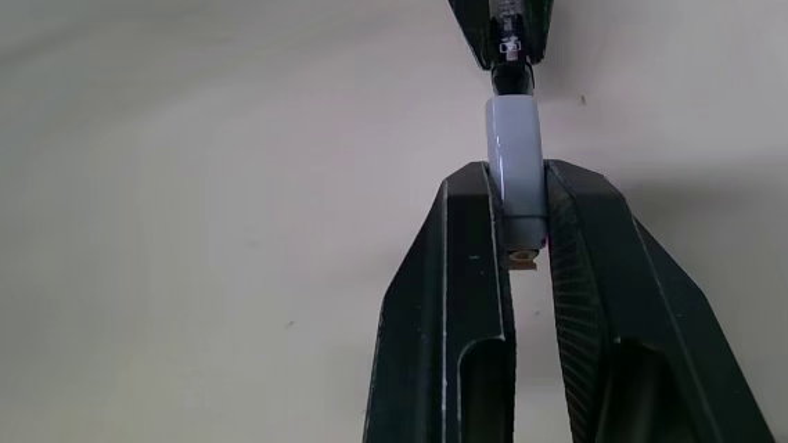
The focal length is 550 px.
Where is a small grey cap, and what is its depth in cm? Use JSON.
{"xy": [511, 154], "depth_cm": 9.4}
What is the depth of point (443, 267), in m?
0.07
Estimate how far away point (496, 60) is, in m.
0.13
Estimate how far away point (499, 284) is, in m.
0.07
